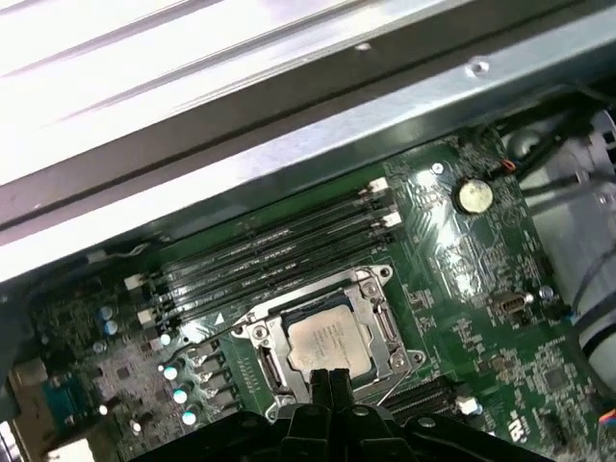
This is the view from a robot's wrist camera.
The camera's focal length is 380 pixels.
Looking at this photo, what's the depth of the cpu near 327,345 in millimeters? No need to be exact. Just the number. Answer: 224
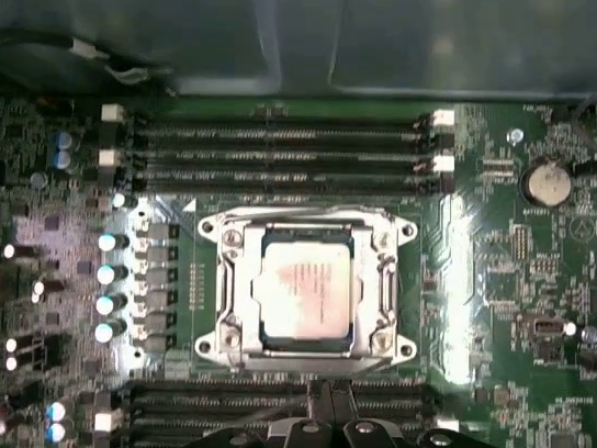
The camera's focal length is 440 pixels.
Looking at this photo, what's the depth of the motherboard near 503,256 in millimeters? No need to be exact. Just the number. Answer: 206
